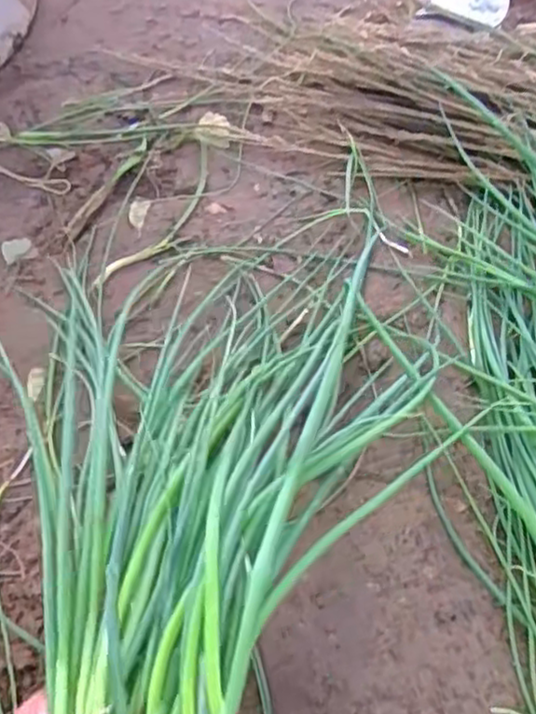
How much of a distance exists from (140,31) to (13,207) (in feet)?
0.594

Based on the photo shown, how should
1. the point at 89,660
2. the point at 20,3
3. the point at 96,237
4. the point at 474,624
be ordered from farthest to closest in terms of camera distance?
the point at 20,3, the point at 96,237, the point at 474,624, the point at 89,660

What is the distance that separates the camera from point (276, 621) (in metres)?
0.370

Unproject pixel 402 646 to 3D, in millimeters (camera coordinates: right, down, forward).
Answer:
(68, 145, 359)

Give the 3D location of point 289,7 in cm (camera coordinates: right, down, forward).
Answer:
(1.8, -27.6, 56.1)

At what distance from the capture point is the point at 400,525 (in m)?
0.388

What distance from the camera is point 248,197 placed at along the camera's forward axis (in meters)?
0.497

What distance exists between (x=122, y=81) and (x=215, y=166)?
0.112m

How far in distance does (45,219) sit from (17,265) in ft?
0.125

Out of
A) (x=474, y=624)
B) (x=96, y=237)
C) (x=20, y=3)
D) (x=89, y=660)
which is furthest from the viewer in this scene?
(x=20, y=3)

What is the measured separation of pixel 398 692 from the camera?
35.1 centimetres

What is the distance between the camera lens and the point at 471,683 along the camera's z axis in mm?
347

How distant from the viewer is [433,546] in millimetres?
379

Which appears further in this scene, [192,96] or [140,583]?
[192,96]

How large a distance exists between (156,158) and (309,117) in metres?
0.112

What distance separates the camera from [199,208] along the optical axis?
1.611 feet

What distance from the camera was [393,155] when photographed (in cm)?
48.5

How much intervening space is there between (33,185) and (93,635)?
347mm

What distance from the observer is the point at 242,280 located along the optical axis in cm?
46.2

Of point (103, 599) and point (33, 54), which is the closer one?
point (103, 599)

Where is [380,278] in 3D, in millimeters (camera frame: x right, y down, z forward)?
(73, -51, 456)

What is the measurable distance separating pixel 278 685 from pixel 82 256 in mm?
291
